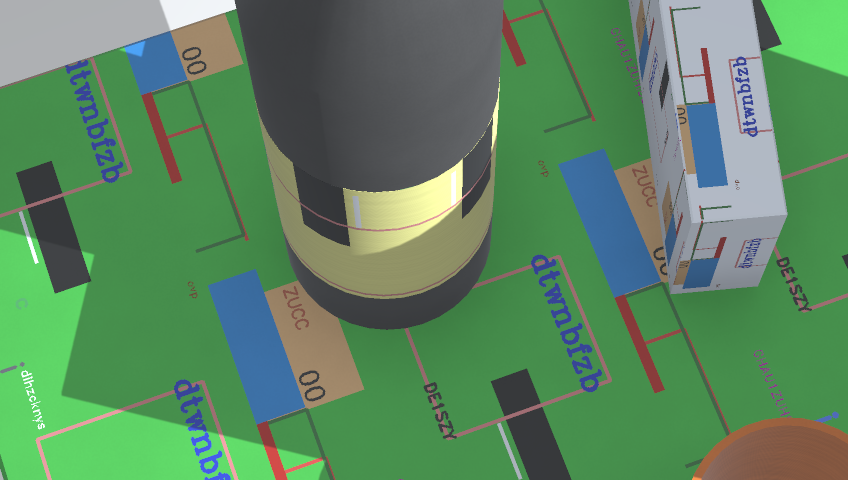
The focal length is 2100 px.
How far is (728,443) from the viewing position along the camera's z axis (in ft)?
2.46

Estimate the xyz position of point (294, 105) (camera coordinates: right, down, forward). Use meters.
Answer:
(-0.042, -0.044, 0.686)

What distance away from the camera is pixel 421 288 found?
840mm

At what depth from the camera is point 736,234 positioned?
2.700 feet

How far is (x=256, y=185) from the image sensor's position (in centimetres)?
90.5

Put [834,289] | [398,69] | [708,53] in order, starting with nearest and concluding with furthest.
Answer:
[398,69]
[708,53]
[834,289]

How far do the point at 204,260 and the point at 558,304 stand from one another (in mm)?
151

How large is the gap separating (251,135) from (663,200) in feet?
0.59

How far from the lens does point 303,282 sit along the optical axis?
87.9 centimetres

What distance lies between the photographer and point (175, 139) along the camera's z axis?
91.3cm

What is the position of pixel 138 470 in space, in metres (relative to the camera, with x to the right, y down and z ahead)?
(-0.117, 0.094, 0.862)

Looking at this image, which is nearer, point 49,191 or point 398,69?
point 398,69

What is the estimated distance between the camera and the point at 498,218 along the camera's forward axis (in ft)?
2.95

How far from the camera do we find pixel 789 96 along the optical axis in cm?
91.7

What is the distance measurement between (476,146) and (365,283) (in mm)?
106

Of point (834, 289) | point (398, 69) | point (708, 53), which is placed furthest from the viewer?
point (834, 289)

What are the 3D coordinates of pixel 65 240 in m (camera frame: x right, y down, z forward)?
(-0.153, 0.000, 0.897)

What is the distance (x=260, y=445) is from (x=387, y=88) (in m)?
0.25

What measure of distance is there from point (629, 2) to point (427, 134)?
0.26m

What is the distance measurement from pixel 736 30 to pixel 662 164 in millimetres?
69

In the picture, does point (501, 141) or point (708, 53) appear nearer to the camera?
point (708, 53)

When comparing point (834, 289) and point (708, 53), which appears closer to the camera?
point (708, 53)

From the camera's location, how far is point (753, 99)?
824 mm
